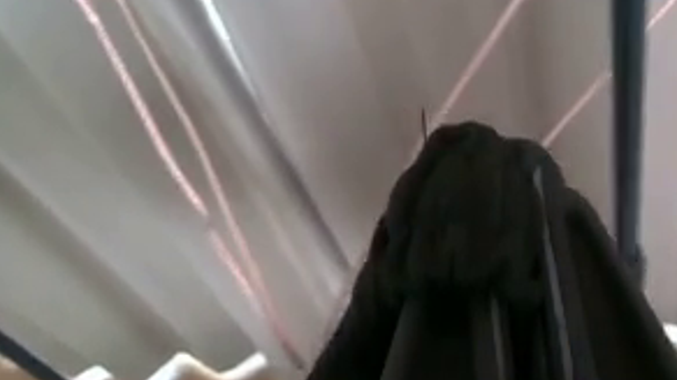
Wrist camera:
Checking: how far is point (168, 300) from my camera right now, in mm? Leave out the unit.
1304

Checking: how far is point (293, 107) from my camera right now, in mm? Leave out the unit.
888

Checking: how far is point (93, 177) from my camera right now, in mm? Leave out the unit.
1046

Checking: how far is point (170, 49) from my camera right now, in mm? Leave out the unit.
836

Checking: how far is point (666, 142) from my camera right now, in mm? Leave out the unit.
882

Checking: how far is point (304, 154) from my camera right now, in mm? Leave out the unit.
946

